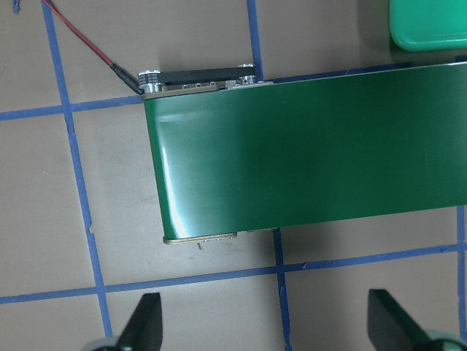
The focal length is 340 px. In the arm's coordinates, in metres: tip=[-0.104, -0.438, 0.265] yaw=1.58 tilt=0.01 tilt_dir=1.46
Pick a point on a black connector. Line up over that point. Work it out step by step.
Black connector: at (128, 80)
Going straight down, the gripper lands at: (246, 209)
Offset right in the picture ≈ -0.136 m
Offset up in the picture ≈ 0.147 m
Picture right, in the arm's axes = (cos(yaw), sin(yaw)) = (cos(1.58), sin(1.58)) = (-0.009, 1.000)
Picture up, in the arm's axes = (-sin(yaw), cos(yaw)) = (-1.000, -0.009)
Move = offset right × picture right + offset up × picture up = -0.136 × (-0.009, 1.000) + 0.147 × (-1.000, -0.009) = (-0.146, -0.137) m
Goal = tip + move = (-0.104, -0.438) + (-0.146, -0.137) = (-0.250, -0.575) m
Distance to move = √((-0.146)² + (-0.137)²) = 0.200 m
Lined up before moving (within 0.02 m)? 0.200 ≥ 0.02, so no
